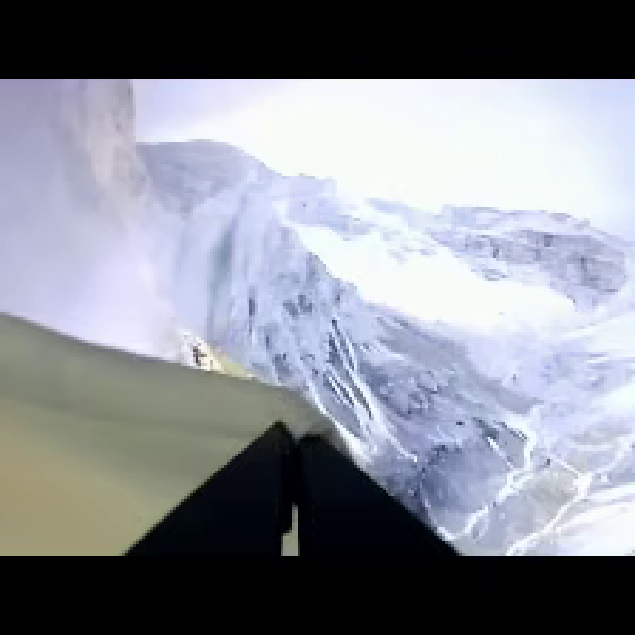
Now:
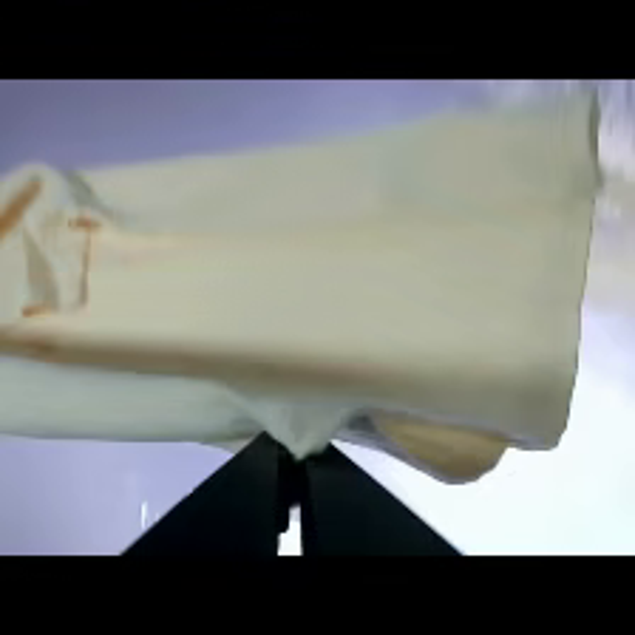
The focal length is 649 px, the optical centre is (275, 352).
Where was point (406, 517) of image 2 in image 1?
on the gripper
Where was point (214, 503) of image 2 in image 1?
on the gripper
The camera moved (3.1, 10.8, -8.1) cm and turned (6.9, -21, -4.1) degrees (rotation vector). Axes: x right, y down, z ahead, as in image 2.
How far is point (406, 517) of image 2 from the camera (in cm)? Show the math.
Same point in image 1: it moves with the camera, so can't triangulate
Depth by eye: about 13.4 cm
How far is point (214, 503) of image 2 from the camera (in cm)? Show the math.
Same point in image 1: it moves with the camera, so can't triangulate
Depth by eye: about 13.8 cm
